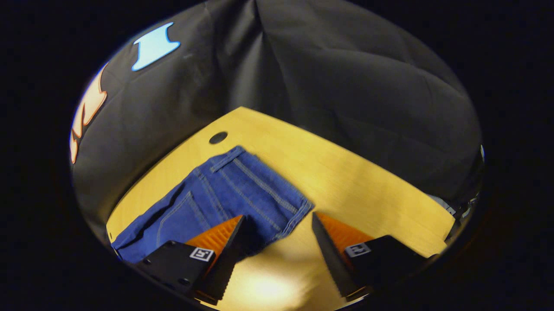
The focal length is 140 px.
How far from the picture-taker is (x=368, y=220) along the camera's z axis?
14.7 cm

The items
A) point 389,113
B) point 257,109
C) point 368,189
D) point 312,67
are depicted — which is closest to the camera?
point 368,189

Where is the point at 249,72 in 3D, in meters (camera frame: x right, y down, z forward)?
(-0.114, -0.407, 0.459)

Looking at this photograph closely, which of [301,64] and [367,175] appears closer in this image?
[367,175]

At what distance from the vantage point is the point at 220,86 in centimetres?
41.6

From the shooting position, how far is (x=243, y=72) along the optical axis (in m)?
0.440

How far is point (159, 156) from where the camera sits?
34.3 centimetres

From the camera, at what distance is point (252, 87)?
513 millimetres

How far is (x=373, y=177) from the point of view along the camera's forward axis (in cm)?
19.6

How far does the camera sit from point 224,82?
0.416m

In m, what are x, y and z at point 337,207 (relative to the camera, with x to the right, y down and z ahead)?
(0.086, 0.079, 0.173)

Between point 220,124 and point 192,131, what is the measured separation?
0.114 m

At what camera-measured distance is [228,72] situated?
40.0cm

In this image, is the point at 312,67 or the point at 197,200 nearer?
the point at 197,200

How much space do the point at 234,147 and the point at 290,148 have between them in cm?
12.0

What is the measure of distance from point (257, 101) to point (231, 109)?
12.8 centimetres

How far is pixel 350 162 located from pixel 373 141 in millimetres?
265
